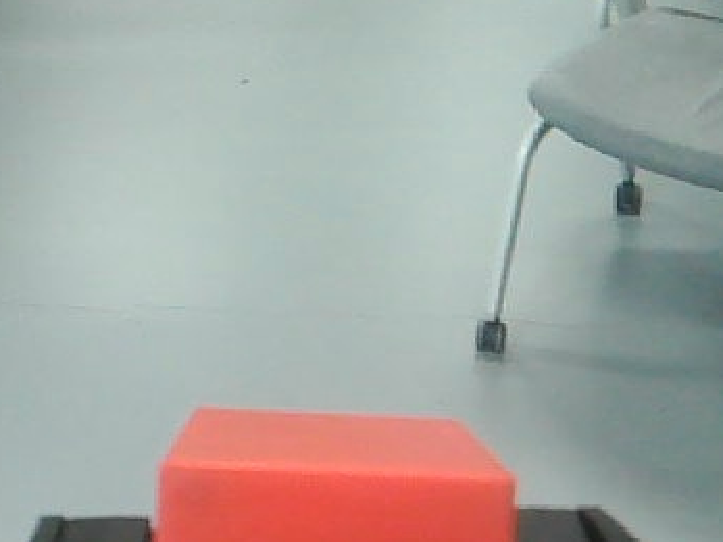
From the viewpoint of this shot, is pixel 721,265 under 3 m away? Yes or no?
yes
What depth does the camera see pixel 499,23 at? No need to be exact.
The depth is 2.6 m.
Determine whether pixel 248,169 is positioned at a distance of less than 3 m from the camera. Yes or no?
yes
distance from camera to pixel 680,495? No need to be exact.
I'd say 1.4 m.
